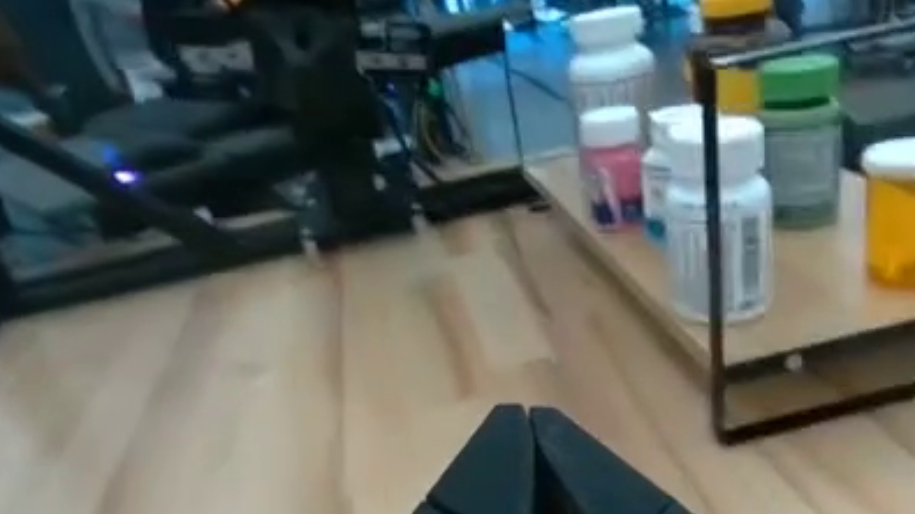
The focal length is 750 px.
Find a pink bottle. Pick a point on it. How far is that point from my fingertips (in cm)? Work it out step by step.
Where the fingertips would meet: pixel (536, 436), depth ≈ 10.9 cm
Pink bottle: pixel (610, 123), depth ≈ 48.9 cm
Forward = object depth - fingertip depth = 48.9 - 10.9 = 38.0 cm
Right of the fingertips ≈ 8.5 cm
Down from the fingertips ≈ -13.9 cm
Total distance = √(forward² + right² + down²) = √(38.0² + 8.5² + (-13.9)²) = 41.3 cm
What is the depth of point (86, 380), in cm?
56.0
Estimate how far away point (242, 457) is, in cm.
43.0
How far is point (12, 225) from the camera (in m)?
0.711
